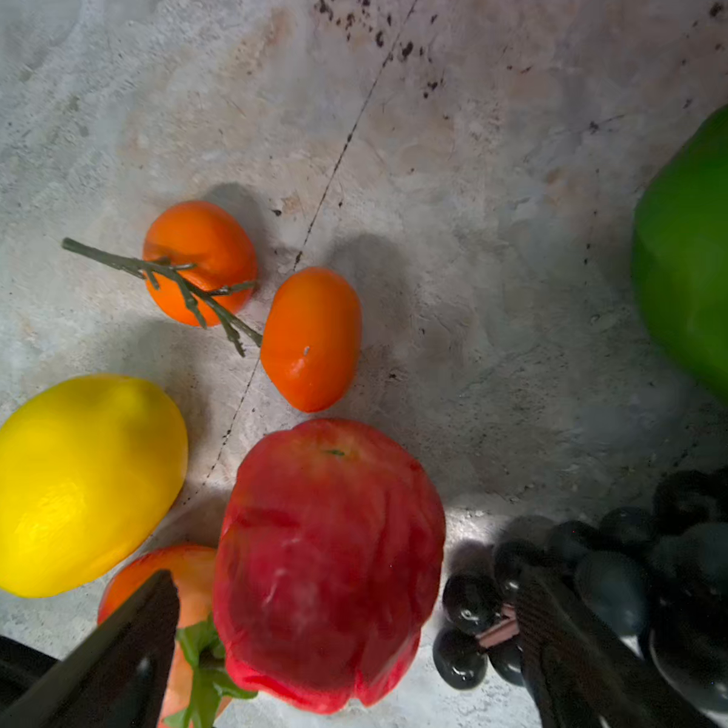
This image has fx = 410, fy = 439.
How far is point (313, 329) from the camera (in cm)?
11.9
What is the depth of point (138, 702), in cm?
7.9
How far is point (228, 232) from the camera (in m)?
0.145
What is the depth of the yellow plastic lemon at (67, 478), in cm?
13.4
